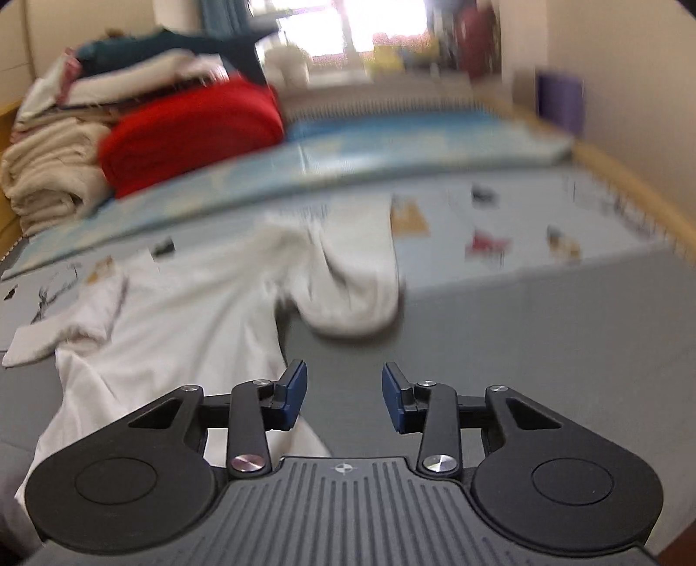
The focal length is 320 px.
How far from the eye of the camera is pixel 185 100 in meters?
0.707

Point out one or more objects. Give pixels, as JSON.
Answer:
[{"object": "wooden bed rail", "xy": [626, 182]}]

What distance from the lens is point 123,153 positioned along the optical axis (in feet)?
2.365

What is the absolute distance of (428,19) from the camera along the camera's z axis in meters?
1.259

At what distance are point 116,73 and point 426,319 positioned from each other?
1.186 meters

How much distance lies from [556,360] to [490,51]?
1337 millimetres

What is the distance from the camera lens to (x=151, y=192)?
796 mm

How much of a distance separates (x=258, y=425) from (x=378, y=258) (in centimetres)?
38.6

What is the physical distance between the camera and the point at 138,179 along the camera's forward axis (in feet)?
2.632

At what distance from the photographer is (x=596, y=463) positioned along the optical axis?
0.150 ft

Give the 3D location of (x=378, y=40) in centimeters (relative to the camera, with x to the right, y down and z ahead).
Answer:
(15.0, -113.4, 114.1)

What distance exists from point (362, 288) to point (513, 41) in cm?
142.0

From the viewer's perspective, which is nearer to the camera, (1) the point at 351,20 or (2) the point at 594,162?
(2) the point at 594,162

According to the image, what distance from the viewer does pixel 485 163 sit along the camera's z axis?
664 mm

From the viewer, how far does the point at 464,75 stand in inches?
42.84

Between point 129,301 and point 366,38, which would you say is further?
point 366,38

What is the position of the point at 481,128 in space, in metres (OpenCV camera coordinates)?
(0.426, -0.511, 0.861)

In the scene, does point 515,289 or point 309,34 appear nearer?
point 515,289
